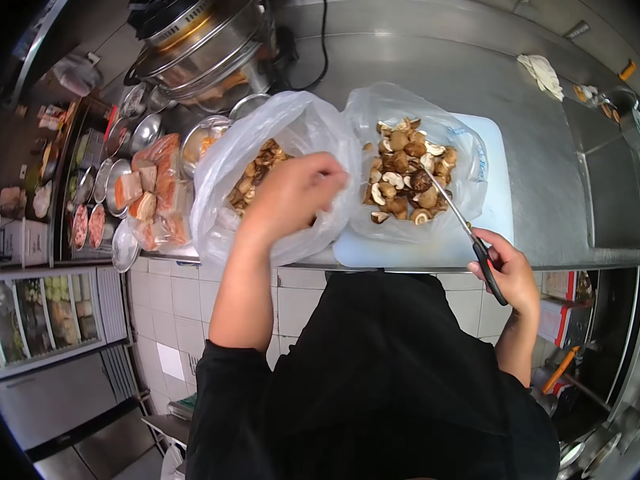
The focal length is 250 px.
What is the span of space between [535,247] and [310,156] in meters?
0.574

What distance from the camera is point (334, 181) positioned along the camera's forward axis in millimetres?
264

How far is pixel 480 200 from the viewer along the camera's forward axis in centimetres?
34.8

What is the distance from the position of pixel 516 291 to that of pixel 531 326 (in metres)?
0.069

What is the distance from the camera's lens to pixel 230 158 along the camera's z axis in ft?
0.981

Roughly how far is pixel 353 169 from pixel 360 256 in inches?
6.93

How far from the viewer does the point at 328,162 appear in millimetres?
263

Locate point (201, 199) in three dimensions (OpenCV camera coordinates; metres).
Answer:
(-0.167, -0.056, 0.315)

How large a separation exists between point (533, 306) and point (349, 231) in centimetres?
33.5

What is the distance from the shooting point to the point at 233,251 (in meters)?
0.272

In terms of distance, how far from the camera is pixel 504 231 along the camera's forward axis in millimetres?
420

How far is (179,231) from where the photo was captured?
52.2 cm

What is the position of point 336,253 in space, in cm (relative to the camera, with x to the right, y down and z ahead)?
(3.2, 2.7, 47.4)

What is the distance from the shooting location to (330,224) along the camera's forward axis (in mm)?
385

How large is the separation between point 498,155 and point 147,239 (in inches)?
33.29

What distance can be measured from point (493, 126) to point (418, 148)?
250mm

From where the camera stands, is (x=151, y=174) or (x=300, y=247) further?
(x=151, y=174)

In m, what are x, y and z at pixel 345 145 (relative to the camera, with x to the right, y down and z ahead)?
(0.036, -0.140, 0.343)

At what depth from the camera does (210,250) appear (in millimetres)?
401
